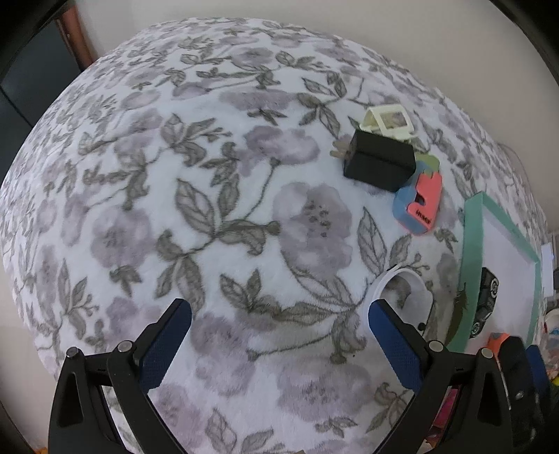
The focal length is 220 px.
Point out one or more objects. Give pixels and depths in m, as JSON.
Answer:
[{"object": "black charger", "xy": [379, 162], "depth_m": 0.141}, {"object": "pink sharpener", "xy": [419, 202], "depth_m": 0.153}, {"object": "white watch", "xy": [402, 297], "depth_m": 0.149}, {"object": "flowered bed", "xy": [157, 195], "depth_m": 0.159}]

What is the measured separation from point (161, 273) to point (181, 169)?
90 mm

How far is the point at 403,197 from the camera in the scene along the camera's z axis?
0.154 meters

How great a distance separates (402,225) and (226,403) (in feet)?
0.667

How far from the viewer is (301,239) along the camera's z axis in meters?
0.157

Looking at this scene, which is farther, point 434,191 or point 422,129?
point 422,129

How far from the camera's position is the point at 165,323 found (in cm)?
8.4

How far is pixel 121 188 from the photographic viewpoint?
158 millimetres

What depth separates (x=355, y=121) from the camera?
0.192m

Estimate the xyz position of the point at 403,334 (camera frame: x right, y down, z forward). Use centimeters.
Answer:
(5.4, 4.1, 7.5)

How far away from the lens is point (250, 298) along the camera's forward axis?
14.4 centimetres

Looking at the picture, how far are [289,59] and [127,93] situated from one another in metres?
0.239

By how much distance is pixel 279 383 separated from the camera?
0.424 ft

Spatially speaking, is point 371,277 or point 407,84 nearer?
point 371,277

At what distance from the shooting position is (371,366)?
0.442 ft

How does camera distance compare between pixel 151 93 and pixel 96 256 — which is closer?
pixel 96 256

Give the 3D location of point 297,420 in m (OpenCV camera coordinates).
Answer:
(0.014, 0.138, 0.121)

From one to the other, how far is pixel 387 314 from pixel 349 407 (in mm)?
101
